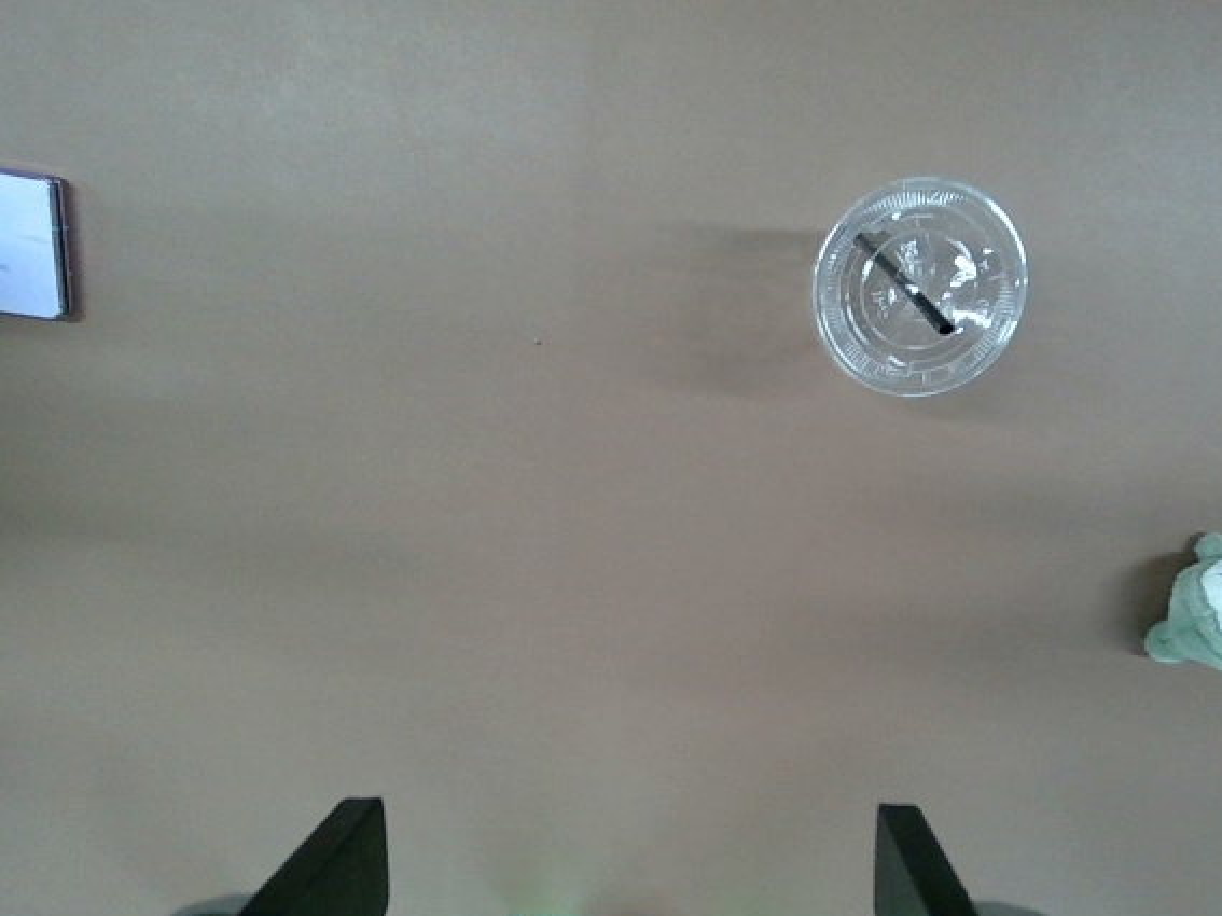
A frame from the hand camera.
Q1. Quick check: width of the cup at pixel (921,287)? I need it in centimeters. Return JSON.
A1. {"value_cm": 9.9}

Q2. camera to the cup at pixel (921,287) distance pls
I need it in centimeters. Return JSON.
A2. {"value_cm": 38.7}

